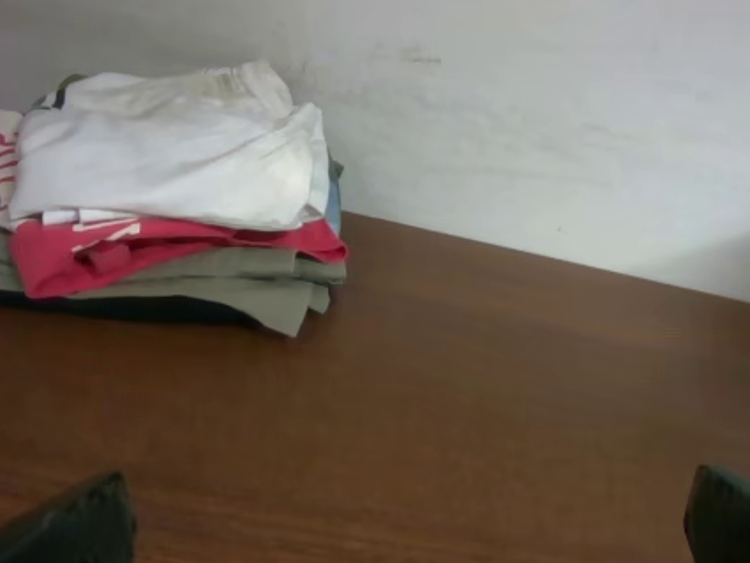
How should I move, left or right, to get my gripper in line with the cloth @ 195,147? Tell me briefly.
Relative to the end effector, the cloth @ 195,147 falls on the left.
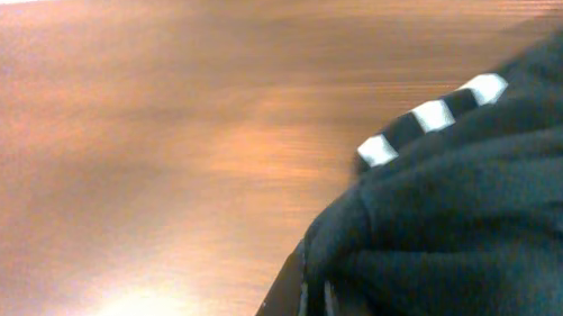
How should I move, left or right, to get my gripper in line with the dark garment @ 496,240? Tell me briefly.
Relative to the end effector, the dark garment @ 496,240 falls on the right.
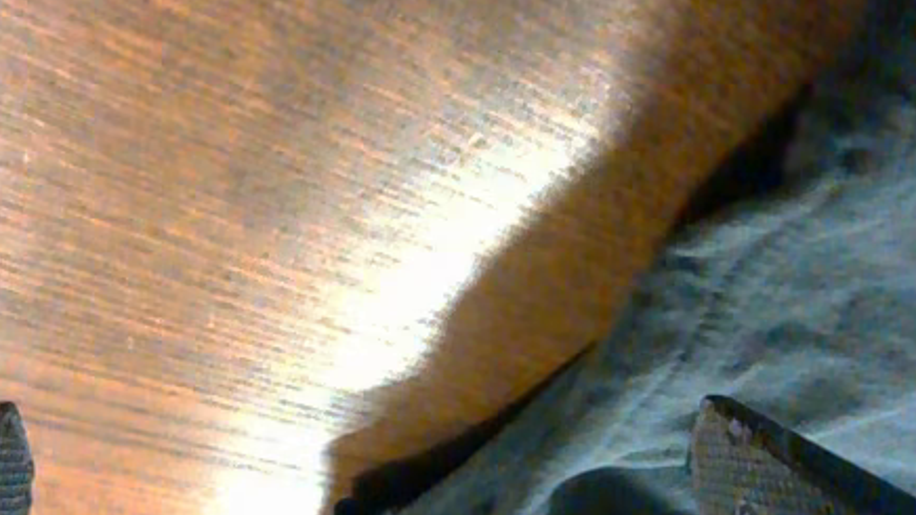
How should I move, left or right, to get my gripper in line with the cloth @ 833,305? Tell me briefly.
Relative to the end effector, the cloth @ 833,305 falls on the right.
